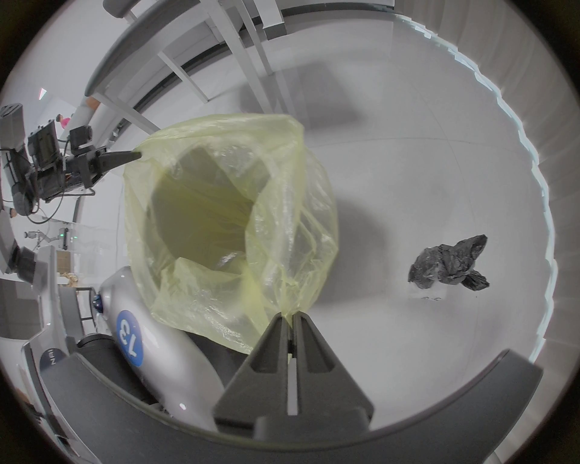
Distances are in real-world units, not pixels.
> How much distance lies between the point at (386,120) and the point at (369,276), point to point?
0.431 m.
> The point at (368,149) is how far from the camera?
0.351 m.
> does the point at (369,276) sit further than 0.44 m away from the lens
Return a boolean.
False
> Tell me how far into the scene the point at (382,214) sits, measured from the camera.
0.325 m.
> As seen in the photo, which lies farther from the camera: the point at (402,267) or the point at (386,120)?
The point at (386,120).
